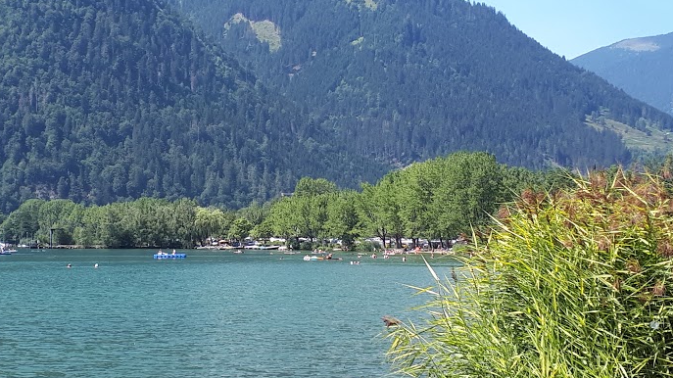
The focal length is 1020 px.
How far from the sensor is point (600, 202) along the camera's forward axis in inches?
657

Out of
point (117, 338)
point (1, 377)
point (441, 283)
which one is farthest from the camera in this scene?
point (117, 338)

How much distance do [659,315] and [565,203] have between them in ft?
8.08

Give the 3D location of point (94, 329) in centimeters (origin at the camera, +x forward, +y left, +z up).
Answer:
(5097, 1233, -719)

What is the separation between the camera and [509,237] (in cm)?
1667

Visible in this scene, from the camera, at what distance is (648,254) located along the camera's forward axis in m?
15.7

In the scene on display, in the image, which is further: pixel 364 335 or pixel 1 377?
pixel 364 335

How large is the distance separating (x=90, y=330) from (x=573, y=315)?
38.7 meters

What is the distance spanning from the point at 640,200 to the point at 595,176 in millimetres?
1223

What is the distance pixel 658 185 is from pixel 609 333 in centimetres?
295

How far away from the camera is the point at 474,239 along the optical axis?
57.7ft

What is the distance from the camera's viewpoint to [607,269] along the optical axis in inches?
608

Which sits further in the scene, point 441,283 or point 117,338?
point 117,338

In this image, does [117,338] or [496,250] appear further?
[117,338]

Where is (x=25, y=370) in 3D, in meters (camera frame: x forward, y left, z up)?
(34.47, 10.77, -6.33)

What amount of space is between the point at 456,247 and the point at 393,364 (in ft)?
46.3

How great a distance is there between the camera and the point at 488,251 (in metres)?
17.2

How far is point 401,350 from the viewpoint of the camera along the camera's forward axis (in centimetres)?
1796

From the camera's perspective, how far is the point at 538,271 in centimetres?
1595

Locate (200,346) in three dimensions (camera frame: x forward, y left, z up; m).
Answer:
(43.06, 5.82, -6.69)

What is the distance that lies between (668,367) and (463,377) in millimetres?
3133

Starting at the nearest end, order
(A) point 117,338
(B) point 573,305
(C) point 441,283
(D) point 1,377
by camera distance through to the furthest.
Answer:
(B) point 573,305 < (C) point 441,283 < (D) point 1,377 < (A) point 117,338

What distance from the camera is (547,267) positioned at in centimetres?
1599
